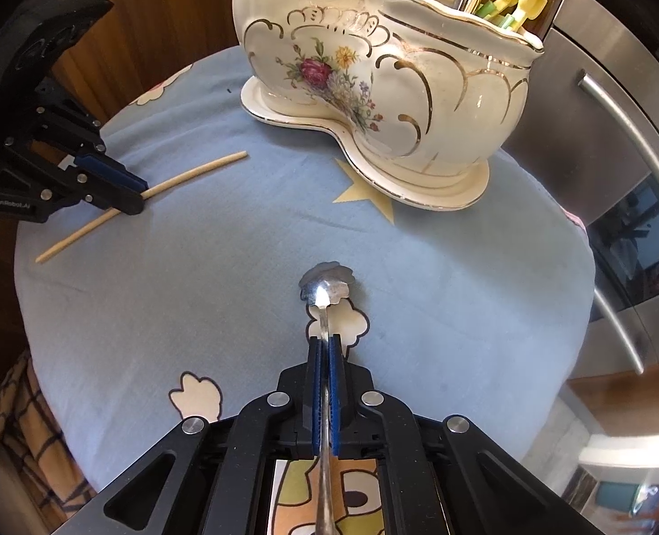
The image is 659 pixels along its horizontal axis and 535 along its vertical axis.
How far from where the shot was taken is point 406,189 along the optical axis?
0.135 metres

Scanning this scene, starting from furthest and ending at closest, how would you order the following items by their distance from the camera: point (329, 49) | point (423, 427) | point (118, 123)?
point (118, 123)
point (329, 49)
point (423, 427)

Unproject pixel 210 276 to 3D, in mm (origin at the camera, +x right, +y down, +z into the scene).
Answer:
(-62, 5, 135)

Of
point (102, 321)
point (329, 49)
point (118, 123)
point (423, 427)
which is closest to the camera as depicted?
point (423, 427)

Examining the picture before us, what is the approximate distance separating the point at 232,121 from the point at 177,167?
54 mm

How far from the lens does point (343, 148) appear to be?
0.148 meters

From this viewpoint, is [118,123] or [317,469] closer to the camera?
[317,469]

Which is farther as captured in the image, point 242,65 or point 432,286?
point 242,65

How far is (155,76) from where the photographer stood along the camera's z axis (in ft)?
1.017

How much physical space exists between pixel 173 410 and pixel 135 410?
1.00 inches

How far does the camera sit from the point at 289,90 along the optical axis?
13.6cm

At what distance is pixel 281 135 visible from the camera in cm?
17.3

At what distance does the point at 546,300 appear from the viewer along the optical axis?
0.141 metres

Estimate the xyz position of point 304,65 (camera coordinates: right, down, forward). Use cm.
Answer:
(-1.2, -10.3, 11.2)

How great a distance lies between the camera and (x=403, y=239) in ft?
0.494

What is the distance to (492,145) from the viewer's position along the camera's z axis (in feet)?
0.334

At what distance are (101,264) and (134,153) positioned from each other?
0.307 ft

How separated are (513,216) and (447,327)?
0.326 feet

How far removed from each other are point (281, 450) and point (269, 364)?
59mm

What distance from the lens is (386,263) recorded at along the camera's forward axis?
0.145 m

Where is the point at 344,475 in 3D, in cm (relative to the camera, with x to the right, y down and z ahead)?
(0.7, 9.8, 10.2)

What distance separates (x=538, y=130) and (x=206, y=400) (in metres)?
0.424
